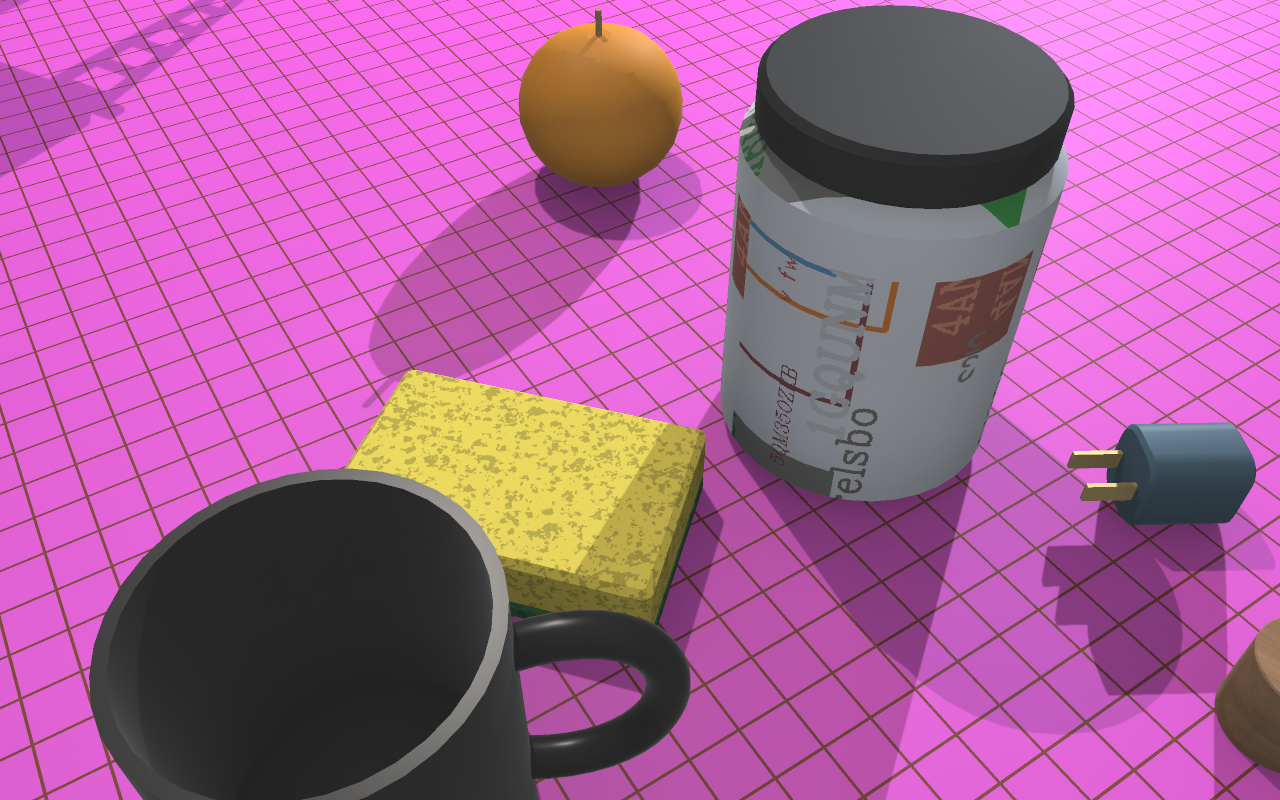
Point [344, 577] sits 25.5 cm from the camera.
The mug at [350, 655] sits 27.7 cm from the camera.
From the lens, the charger at [1173, 473] is about 31.0 cm away.
The picture puts the jar at [886, 243] at a depth of 26.1 cm.
